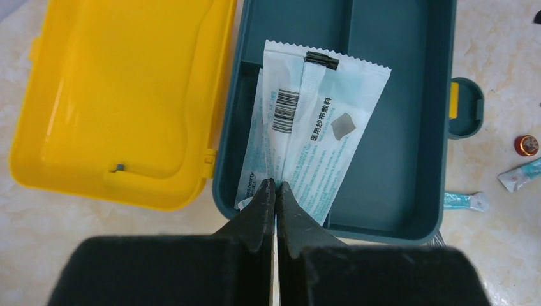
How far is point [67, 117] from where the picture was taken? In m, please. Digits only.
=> 0.227
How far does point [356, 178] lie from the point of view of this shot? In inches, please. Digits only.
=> 8.1
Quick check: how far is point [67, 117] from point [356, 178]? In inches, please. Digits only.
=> 9.4
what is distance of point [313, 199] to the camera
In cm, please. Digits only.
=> 15.3
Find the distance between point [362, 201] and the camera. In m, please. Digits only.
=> 0.206
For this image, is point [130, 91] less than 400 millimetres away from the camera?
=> Yes
